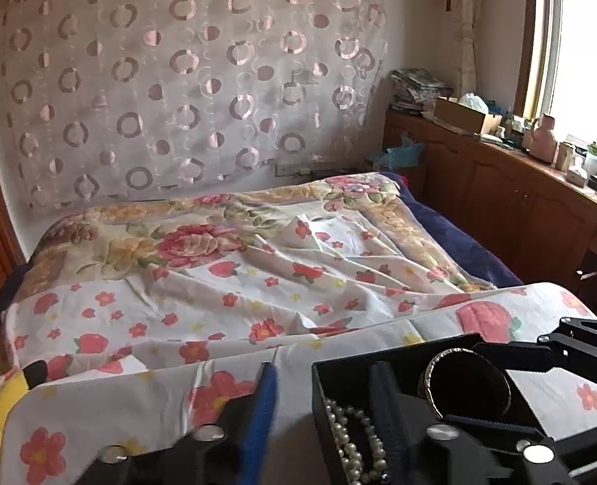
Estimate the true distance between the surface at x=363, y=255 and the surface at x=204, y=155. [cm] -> 129.4
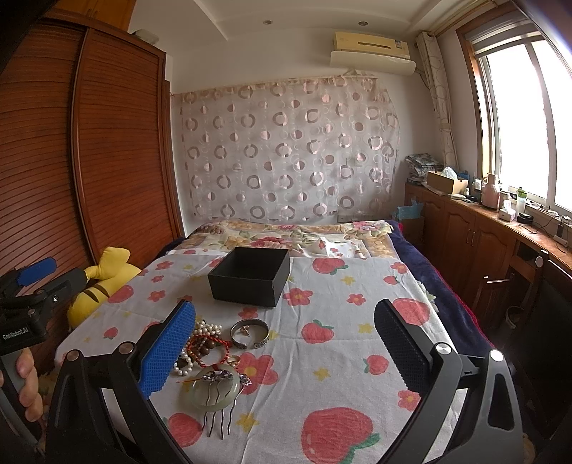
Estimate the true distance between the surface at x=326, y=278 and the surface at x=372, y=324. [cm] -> 15.8
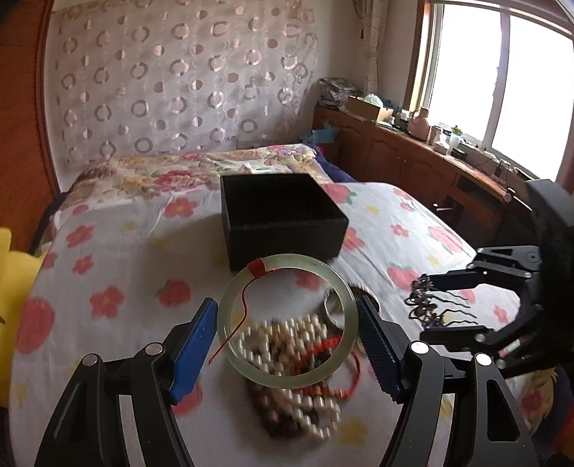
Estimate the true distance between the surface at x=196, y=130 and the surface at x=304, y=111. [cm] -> 101.0
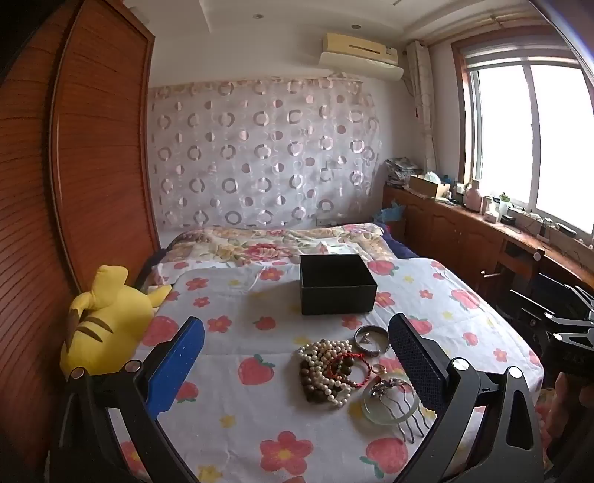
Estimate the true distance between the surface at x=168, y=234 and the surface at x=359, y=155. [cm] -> 211.6
